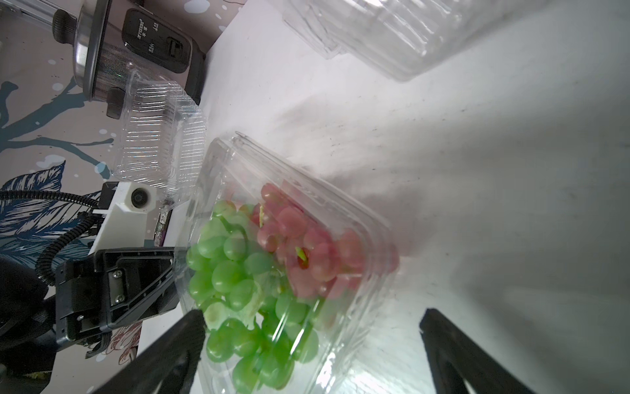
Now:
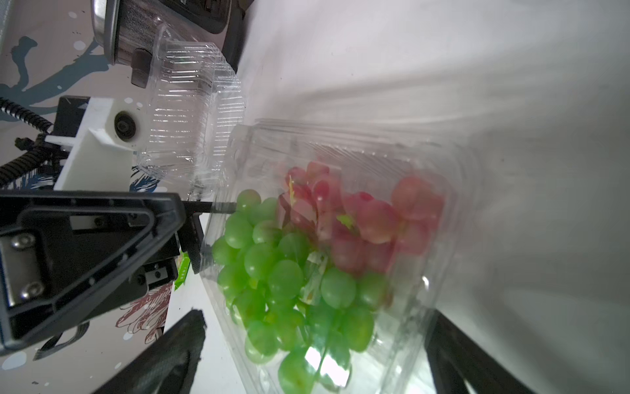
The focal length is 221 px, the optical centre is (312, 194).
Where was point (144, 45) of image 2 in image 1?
[118, 84]
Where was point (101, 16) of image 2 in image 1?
[82, 64]
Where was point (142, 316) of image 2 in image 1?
[116, 336]
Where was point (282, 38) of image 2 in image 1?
[230, 75]
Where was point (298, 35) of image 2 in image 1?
[240, 73]
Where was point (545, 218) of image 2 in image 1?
[343, 163]
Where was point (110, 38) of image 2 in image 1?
[89, 80]
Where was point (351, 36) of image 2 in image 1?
[268, 73]
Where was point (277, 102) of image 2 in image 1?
[227, 122]
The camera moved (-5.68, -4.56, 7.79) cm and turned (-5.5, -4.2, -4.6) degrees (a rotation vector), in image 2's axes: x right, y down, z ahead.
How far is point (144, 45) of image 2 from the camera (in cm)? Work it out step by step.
In image 1: (118, 84)
Lens distortion: small, but non-square pixels can throw off triangulation
Estimated depth: about 33.3 cm
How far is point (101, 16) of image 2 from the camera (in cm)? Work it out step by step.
In image 1: (82, 64)
Lens distortion: small, but non-square pixels can throw off triangulation
Estimated depth: about 29.9 cm
